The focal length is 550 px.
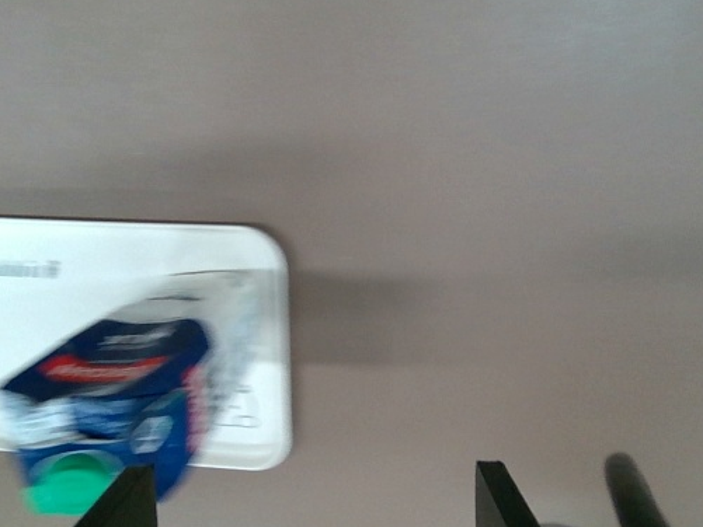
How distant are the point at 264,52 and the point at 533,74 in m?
0.182

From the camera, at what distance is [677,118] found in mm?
360

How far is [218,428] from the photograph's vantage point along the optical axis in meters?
0.468

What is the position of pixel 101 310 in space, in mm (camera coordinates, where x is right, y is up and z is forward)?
(-203, -38, 439)

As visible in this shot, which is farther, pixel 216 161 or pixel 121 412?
pixel 216 161

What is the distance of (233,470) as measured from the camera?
0.485m

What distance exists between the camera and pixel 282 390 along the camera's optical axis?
0.447m

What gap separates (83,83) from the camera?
390 millimetres

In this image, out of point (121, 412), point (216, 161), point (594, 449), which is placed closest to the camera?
point (121, 412)

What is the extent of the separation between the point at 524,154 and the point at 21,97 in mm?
365

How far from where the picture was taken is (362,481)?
0.476 metres

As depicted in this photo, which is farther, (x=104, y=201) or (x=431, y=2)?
(x=104, y=201)

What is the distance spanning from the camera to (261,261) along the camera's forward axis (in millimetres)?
412

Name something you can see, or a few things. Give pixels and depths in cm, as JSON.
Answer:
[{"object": "milk", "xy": [111, 398], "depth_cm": 24.1}]

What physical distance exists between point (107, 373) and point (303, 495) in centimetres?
28.7

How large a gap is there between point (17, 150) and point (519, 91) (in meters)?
0.369

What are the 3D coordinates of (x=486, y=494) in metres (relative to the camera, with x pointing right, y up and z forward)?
(0.033, -0.057, 0.133)

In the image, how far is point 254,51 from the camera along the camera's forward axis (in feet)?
1.224
